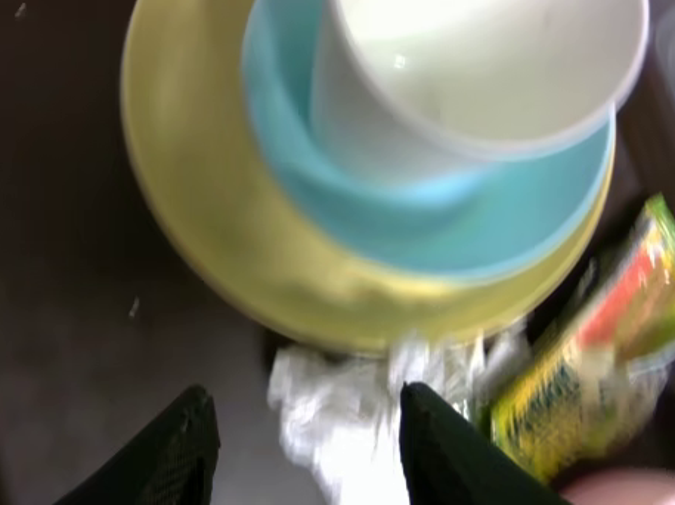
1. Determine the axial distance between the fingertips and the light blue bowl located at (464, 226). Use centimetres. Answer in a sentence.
Counting only the direction the gripper points, the light blue bowl is ahead of the jaw tips by 7.2 cm.
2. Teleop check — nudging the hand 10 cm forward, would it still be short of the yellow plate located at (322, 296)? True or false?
False.
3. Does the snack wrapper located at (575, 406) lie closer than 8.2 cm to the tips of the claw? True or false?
False.
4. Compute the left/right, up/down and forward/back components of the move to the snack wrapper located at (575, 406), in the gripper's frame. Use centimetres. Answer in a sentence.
In the end effector's own frame, reaching the snack wrapper located at (575, 406) takes a move of 10.5 cm right, 6.4 cm down and 6.4 cm forward.
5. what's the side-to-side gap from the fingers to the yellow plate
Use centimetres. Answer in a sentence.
Measured left/right from the fingertips, the yellow plate sits 0.8 cm right.
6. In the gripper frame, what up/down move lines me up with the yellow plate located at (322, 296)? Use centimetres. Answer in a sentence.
The gripper's vertical error to the yellow plate located at (322, 296), expressed in its own frame, is 2.1 cm down.
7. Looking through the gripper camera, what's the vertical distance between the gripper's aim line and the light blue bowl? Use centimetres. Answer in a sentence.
The TCP, moving up or down in the tool frame to center on the light blue bowl, needs to go 0.7 cm up.
